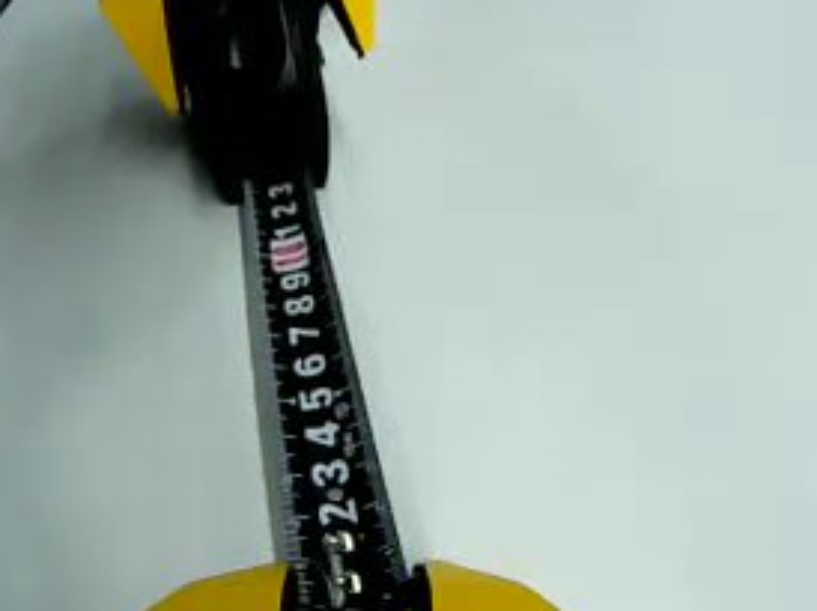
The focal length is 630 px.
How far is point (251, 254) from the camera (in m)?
0.193
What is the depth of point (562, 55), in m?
0.261
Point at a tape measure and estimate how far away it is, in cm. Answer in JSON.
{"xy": [338, 540], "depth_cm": 12.5}
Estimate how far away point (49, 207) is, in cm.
23.1
